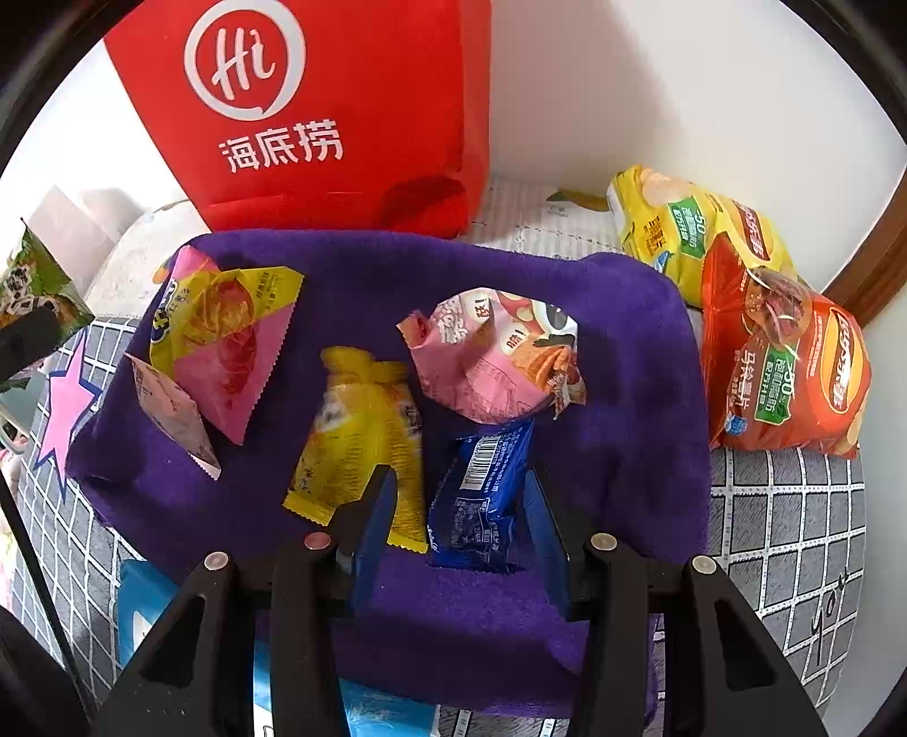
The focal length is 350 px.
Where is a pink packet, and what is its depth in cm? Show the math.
Location: (496, 356)
Edge pixels: (415, 365), (576, 345)
Size in the image = sqrt((576 - 415)^2 + (365 - 345)^2) = 162 px
Actual size ≈ 6.2 cm
Distance = focal length * actual size / size in the image = 350 * 6.2 / 162 = 13.4 cm
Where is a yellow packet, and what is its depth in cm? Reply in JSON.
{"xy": [367, 423], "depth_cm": 11.7}
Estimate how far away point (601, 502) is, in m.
0.146
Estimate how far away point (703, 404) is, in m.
0.131
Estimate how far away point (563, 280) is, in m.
0.170
